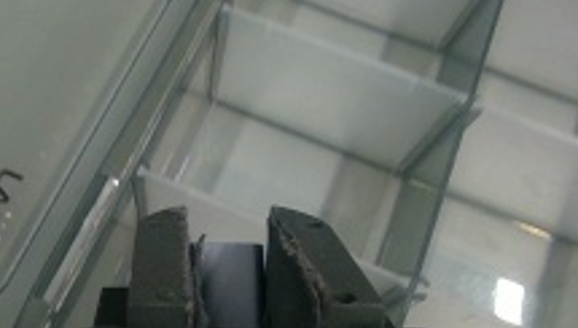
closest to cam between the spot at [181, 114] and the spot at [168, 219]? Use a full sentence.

Of the spot at [168, 219] and the spot at [181, 114], the one nearer the lens is the spot at [168, 219].

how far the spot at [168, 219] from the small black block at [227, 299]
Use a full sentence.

The direct distance between the spot at [168, 219] and the small black block at [227, 299] works out to 1.9 centimetres.

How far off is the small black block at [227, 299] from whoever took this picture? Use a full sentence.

Measured from the camera, the small black block at [227, 299] is 8.8 centimetres away.

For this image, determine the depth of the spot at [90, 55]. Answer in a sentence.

The distance from the camera to the spot at [90, 55] comes out to 17.9 centimetres.

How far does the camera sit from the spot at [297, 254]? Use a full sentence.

The camera is separated from the spot at [297, 254] by 8.6 centimetres.

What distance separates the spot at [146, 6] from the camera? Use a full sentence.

The camera is separated from the spot at [146, 6] by 19.0 centimetres.

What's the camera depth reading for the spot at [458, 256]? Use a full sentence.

The spot at [458, 256] lies at roughly 17.7 centimetres from the camera.

